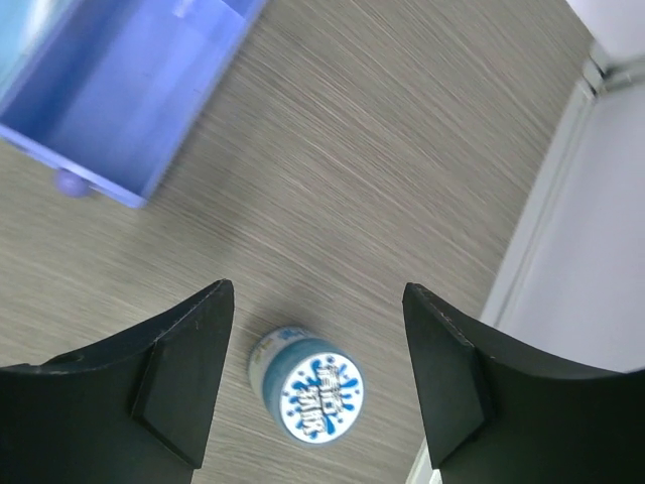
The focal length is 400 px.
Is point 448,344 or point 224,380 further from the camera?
point 224,380

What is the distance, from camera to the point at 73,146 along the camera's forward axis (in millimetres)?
250

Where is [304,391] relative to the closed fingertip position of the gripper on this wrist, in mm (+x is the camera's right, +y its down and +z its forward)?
(-9, 77, 99)

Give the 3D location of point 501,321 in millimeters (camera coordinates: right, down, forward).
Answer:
(202, 91, 448)

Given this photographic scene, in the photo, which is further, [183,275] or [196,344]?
[183,275]

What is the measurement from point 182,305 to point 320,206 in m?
0.222

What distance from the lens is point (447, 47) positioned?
37.7 centimetres

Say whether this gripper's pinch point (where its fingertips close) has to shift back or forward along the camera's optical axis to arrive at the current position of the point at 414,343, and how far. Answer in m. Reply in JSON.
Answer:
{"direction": "back", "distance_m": 0.018}

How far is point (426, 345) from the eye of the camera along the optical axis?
0.115 meters

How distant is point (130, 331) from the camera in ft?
0.302

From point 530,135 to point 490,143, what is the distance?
6.2 cm

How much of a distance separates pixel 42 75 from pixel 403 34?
0.937 feet

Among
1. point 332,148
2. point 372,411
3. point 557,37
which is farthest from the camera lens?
point 557,37

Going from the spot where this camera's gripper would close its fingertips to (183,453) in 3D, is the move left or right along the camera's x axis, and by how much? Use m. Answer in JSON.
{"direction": "left", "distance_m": 0.032}

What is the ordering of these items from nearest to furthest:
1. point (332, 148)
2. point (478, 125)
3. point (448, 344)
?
point (448, 344)
point (332, 148)
point (478, 125)

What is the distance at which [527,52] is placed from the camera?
423 mm

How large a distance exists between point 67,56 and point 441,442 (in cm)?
26.1

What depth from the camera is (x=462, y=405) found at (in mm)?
87

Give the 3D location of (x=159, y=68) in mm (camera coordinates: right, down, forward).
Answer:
(-113, -120, 270)

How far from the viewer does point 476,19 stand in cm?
39.2

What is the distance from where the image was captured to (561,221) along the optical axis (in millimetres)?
491

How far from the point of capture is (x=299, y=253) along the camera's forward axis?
31.9cm

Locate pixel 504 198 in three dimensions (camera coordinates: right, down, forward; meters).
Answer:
(0.189, -0.046, 0.413)

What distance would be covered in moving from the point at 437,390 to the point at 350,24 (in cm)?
32.0

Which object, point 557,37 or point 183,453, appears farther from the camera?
point 557,37

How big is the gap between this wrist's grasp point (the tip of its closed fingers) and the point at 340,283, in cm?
18.7

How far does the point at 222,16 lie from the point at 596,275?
1.450 feet
